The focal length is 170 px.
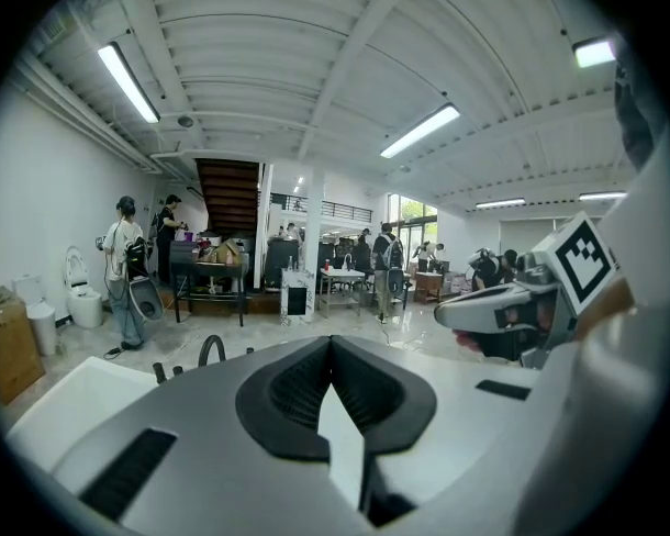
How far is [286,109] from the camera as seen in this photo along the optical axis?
5.129ft

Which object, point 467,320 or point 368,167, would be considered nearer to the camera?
point 467,320

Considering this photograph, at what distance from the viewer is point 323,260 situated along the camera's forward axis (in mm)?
3275

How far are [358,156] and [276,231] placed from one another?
8.478 ft

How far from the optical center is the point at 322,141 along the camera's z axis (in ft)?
7.546

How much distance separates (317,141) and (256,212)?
242.6cm

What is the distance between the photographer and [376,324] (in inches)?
109.99

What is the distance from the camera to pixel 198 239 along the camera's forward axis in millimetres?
2500

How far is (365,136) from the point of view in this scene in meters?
2.110

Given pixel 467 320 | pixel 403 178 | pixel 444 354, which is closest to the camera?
pixel 467 320

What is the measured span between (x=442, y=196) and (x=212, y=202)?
608.8cm

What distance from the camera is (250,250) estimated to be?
3.341 m

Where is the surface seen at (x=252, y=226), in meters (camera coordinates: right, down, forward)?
(-2.244, -1.106, 4.118)

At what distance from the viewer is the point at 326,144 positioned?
2.390 metres

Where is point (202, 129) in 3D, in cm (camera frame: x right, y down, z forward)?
(-205.6, -214.4, 165.2)

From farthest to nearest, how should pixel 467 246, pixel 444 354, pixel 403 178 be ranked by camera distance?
pixel 467 246 → pixel 403 178 → pixel 444 354

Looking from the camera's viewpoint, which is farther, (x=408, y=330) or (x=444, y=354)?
(x=408, y=330)

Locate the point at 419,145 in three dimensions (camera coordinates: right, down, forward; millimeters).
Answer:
(1371, -1968, 2131)

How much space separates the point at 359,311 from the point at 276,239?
2104 mm

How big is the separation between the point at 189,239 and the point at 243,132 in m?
2.045

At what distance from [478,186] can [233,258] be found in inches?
216.68

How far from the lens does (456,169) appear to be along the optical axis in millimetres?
2650

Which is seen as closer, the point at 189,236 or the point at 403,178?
the point at 189,236
